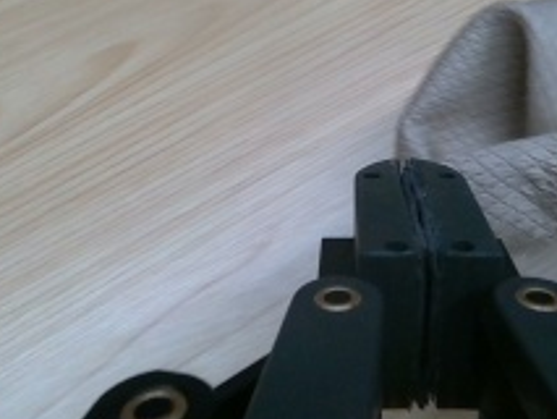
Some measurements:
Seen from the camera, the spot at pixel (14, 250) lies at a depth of 17.1 centimeters.
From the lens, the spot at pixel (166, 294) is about 16.1 centimeters away.
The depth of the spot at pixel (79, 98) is 19.8 centimeters.
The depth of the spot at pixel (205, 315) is 15.7 centimeters.
